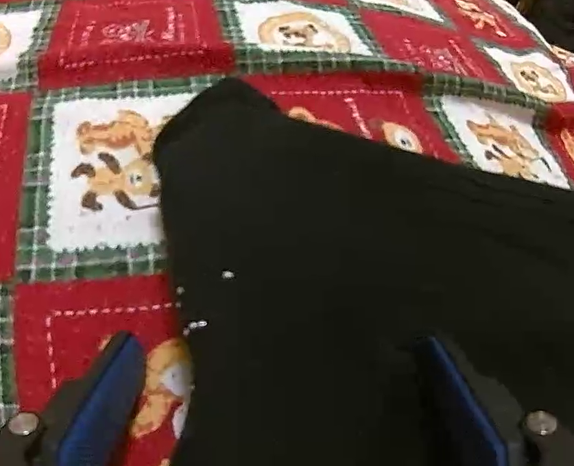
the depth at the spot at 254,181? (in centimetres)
14.7
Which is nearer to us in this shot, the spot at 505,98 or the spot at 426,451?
spot at 426,451
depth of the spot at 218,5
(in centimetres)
22.5
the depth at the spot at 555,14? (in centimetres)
136.6
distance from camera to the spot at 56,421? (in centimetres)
7.0
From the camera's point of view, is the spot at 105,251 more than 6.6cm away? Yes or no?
Yes.
